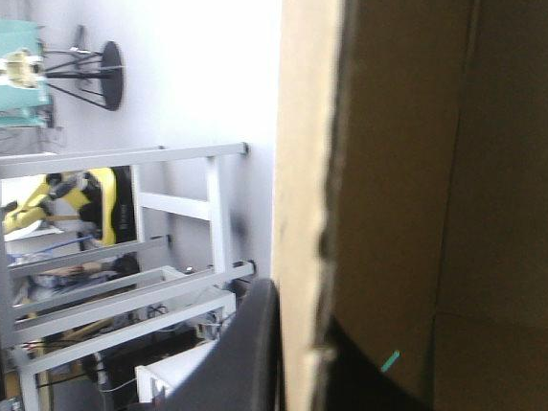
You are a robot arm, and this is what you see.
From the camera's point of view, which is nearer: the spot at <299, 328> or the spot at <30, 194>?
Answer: The spot at <299, 328>.
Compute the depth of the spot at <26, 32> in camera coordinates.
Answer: 2.96 m.
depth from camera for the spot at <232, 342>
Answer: 0.09 m.
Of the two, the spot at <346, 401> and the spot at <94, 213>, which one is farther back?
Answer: The spot at <94, 213>.
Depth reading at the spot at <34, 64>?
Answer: 3.02 m.
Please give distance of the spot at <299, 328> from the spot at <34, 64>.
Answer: 3.43 m.
